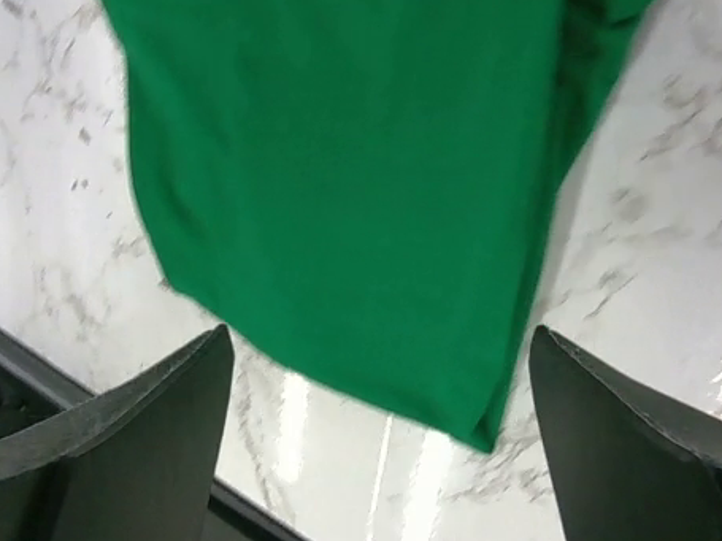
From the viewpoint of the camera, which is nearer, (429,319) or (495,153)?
(495,153)

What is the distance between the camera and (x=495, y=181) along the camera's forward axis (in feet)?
0.720

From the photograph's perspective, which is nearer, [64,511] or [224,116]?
[64,511]

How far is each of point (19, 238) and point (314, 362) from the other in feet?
0.987

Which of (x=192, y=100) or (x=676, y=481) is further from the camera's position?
(x=192, y=100)

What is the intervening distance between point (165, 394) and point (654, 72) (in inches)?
7.28

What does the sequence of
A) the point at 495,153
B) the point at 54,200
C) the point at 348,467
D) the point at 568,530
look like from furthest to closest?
the point at 54,200 → the point at 348,467 → the point at 495,153 → the point at 568,530

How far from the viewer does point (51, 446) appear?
0.084m

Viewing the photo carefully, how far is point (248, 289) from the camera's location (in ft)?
1.021

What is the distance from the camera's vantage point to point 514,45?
196 millimetres

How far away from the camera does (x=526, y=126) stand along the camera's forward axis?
0.669 feet

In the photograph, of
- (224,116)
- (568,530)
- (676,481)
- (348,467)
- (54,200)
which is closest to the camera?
(676,481)

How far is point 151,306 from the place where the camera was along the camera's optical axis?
41.5 cm

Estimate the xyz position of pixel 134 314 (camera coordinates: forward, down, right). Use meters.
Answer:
(0.429, 0.030, -0.154)

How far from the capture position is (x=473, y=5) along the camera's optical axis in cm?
20.0

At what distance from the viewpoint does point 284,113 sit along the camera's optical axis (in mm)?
252

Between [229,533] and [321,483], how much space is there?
12.3 cm

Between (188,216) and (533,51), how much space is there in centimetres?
19.1

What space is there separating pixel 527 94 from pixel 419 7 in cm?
4.9

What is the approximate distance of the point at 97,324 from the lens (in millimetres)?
463

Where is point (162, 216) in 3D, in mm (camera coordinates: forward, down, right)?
(321, -28, -101)

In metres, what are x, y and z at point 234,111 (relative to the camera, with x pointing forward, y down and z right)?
(0.262, -0.067, -0.053)

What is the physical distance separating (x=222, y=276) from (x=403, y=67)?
0.152 metres
